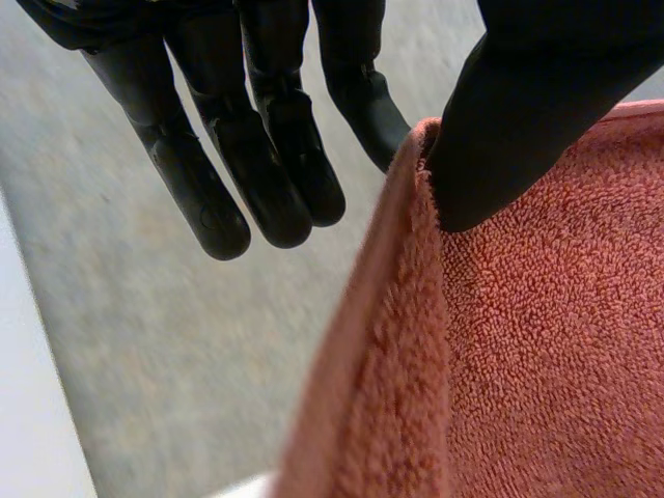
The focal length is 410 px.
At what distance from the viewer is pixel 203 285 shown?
62.4 cm

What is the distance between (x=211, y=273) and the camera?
0.628 m

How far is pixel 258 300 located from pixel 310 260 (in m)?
0.105

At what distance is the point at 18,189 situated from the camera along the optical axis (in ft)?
1.845

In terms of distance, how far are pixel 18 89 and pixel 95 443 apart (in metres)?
0.512

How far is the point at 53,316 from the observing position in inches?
22.26

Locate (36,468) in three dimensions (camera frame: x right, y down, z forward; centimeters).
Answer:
(-32.6, 23.8, 44.5)

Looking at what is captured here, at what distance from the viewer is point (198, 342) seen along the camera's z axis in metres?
0.617

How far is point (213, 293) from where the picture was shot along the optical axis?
62.7cm

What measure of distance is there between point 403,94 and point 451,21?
0.633 feet

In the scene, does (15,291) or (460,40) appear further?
(460,40)

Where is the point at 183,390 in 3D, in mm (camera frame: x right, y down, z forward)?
(-224, 207, 607)

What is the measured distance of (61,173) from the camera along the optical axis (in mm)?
579

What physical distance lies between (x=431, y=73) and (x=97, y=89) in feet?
1.856

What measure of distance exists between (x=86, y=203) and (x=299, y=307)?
1.150 feet

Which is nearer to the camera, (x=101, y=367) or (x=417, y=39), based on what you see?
(x=101, y=367)

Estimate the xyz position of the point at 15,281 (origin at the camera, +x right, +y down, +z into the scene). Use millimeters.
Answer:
(-420, 38, 533)

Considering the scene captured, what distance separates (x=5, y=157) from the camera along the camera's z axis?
0.560 meters

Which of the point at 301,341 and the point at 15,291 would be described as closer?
the point at 15,291

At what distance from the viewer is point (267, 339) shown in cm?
64.6

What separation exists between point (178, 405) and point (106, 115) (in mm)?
444
